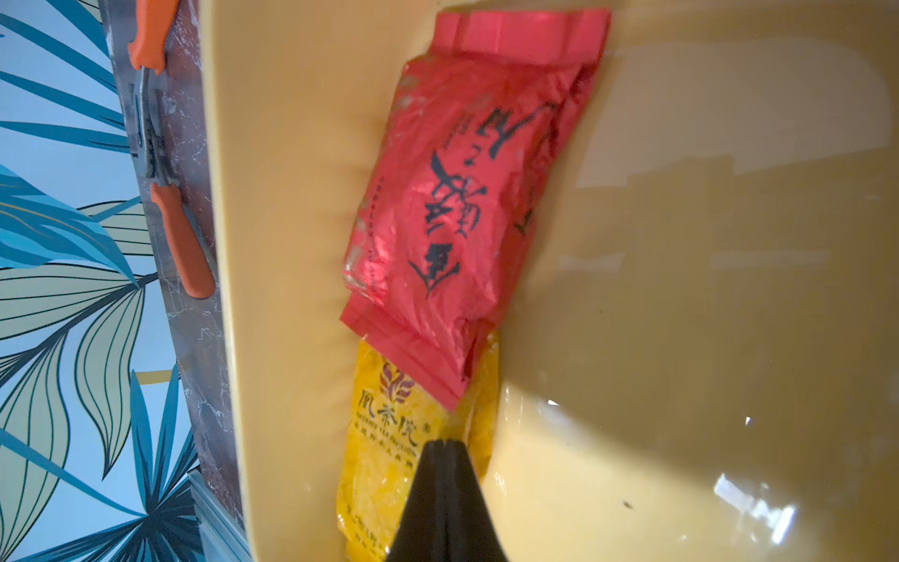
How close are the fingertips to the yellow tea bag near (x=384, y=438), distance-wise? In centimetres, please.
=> 2.5
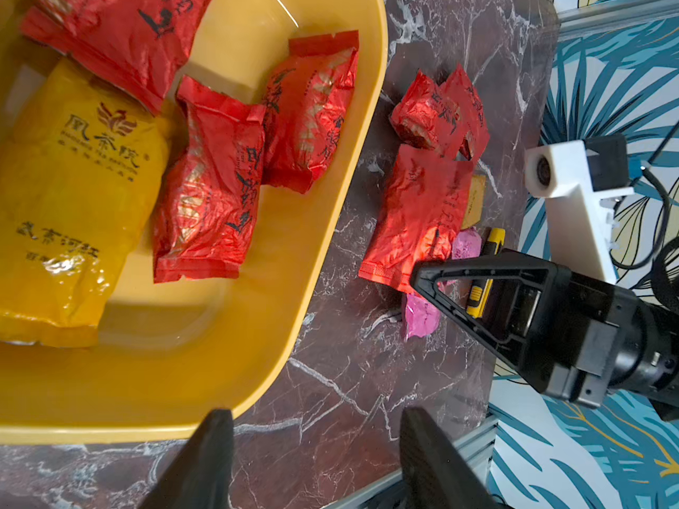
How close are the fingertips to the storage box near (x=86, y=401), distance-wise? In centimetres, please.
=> 9.9
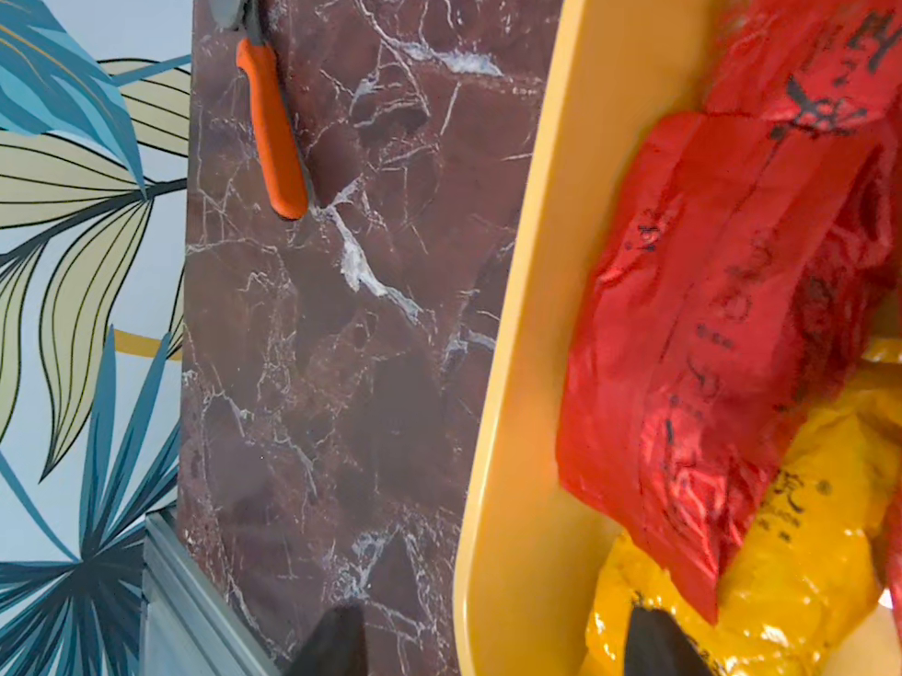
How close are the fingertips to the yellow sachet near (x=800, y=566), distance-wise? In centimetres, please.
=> 7.9
